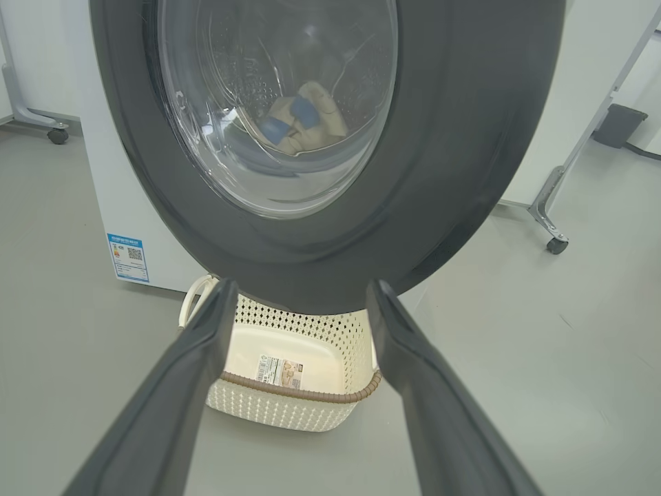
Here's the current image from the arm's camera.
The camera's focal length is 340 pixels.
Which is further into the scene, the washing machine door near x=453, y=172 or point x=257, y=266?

Point x=257, y=266.

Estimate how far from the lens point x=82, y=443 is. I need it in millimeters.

Roughly 418 millimeters.

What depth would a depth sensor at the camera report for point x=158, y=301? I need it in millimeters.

Roughly 632 millimeters.

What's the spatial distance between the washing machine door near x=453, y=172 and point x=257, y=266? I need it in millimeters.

Roughly 227 millimeters.

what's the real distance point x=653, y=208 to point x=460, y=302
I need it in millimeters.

Roughly 1637 millimeters.

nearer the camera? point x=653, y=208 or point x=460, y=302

Point x=460, y=302.

